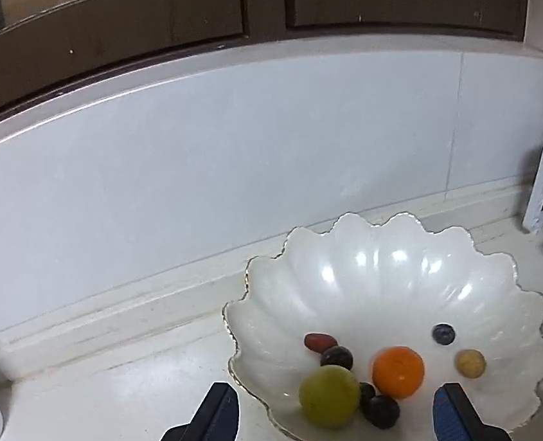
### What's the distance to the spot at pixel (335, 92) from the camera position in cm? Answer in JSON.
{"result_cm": 36.4}

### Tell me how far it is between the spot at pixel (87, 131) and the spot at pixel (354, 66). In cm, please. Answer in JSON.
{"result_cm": 24.6}

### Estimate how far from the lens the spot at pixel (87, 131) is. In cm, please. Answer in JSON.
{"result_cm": 30.7}

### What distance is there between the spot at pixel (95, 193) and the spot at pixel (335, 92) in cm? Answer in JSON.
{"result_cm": 23.9}

